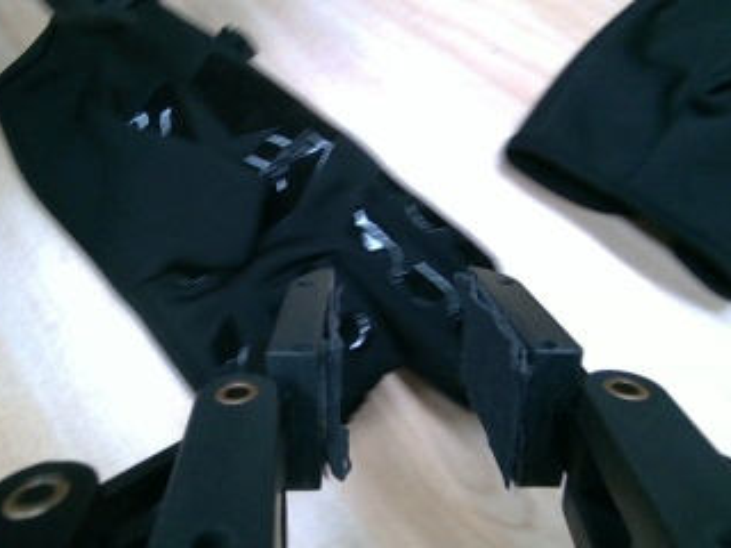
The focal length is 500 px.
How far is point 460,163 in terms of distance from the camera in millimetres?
182

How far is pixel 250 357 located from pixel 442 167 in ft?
0.317

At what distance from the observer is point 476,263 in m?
0.160

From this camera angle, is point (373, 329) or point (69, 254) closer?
point (373, 329)

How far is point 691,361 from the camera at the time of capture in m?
0.154

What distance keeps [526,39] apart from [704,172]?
0.286ft

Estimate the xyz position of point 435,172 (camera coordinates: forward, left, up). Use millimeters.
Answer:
(182, -25, 37)

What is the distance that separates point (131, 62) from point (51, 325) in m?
0.099

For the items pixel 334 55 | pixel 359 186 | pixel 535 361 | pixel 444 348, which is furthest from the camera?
pixel 334 55

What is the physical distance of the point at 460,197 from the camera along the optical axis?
0.177 metres

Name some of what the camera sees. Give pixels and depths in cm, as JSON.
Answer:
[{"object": "cloth", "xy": [172, 195], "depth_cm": 15.9}]

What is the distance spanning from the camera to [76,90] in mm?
176

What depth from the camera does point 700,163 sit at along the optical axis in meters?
0.161

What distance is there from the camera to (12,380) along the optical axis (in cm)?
16.0

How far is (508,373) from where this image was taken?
0.075 m

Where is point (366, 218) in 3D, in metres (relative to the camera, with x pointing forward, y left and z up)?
(0.159, 0.000, 0.018)

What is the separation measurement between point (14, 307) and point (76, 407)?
0.147 ft

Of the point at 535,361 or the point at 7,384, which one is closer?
the point at 535,361
